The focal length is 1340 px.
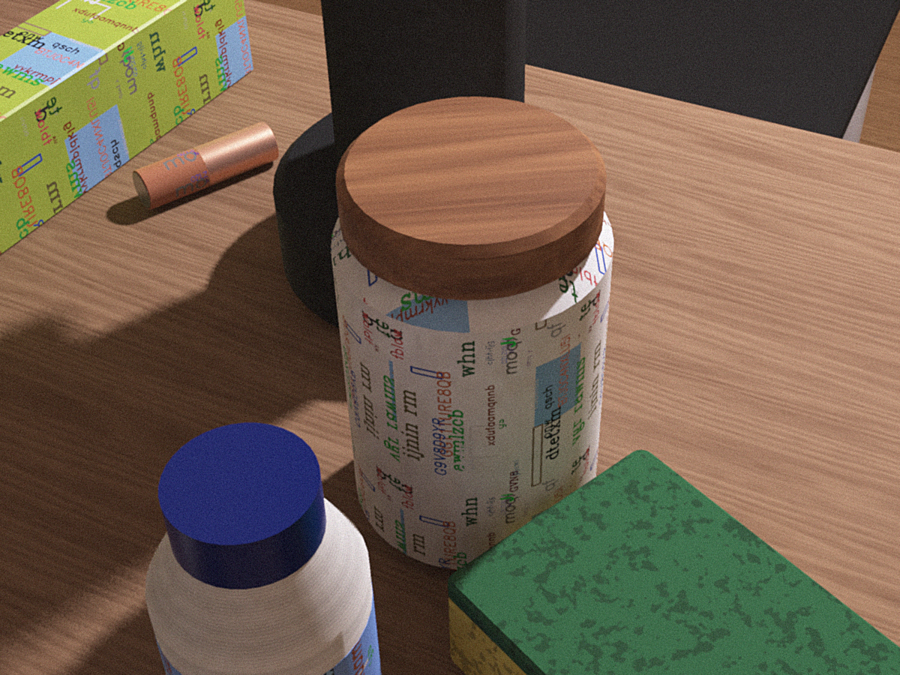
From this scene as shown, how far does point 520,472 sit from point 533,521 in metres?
0.012

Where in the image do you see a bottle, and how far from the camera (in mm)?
(257, 563), 242 mm

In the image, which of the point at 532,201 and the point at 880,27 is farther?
the point at 880,27

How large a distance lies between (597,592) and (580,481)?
0.040m

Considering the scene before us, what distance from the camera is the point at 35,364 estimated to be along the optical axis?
0.405 meters

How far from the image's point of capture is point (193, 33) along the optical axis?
1.600 feet

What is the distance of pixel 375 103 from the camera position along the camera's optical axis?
37.1 cm

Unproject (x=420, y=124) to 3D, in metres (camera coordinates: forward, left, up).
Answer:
(0.304, 0.007, 0.048)

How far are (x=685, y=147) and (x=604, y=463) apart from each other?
15.7 cm

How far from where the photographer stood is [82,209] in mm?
462

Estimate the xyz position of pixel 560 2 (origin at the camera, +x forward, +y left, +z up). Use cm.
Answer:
(138.4, -11.4, 34.6)

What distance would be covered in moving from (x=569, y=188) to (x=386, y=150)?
0.042 metres

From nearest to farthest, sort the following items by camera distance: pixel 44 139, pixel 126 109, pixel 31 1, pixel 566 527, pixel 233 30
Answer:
pixel 566 527, pixel 44 139, pixel 126 109, pixel 233 30, pixel 31 1

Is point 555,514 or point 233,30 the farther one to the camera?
point 233,30

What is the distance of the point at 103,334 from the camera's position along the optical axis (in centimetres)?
41.4

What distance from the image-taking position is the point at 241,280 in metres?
0.432

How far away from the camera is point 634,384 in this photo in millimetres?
393

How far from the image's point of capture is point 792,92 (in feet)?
4.096
